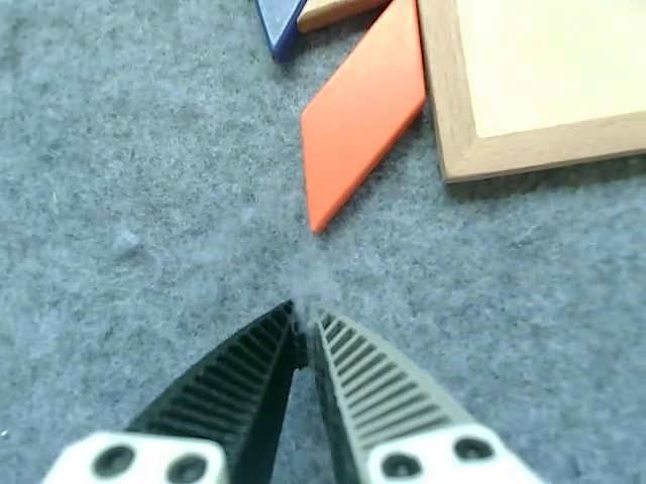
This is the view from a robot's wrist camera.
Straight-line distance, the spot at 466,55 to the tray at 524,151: 0.032 m.
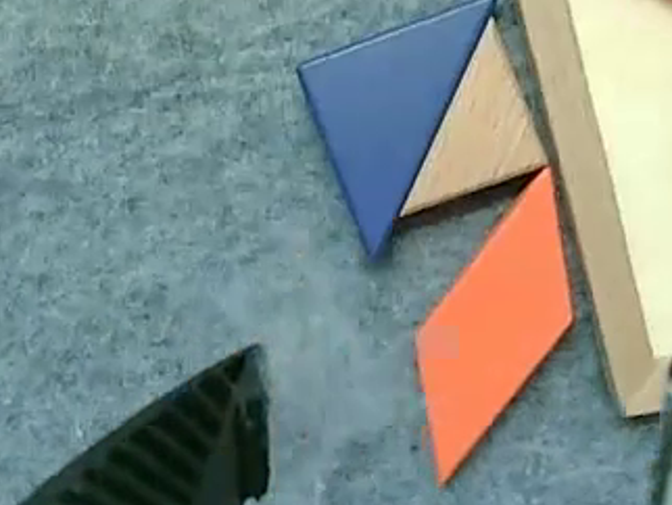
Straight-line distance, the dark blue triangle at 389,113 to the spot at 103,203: 0.072 m.
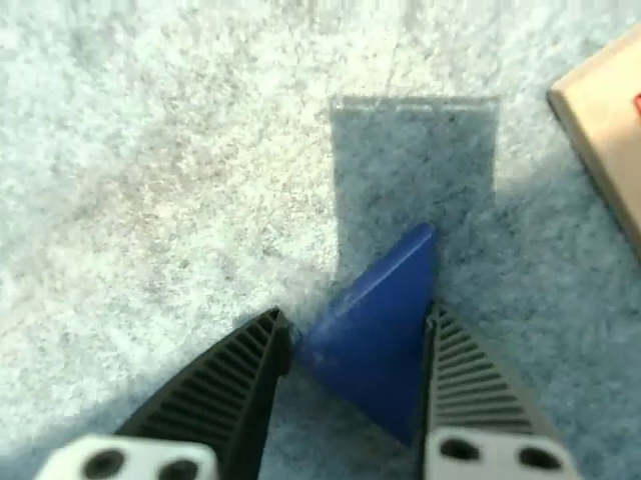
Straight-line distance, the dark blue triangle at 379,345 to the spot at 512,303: 0.035 m.
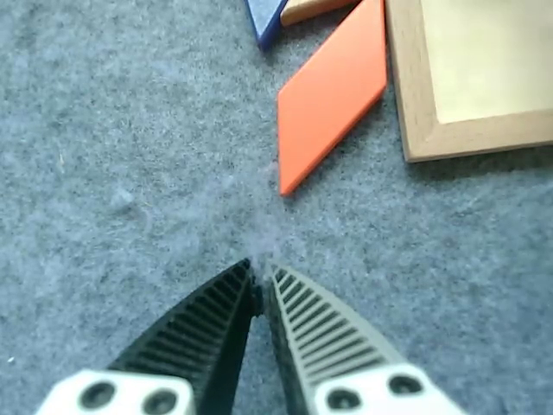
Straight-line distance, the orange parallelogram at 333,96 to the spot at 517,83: 0.059 m.
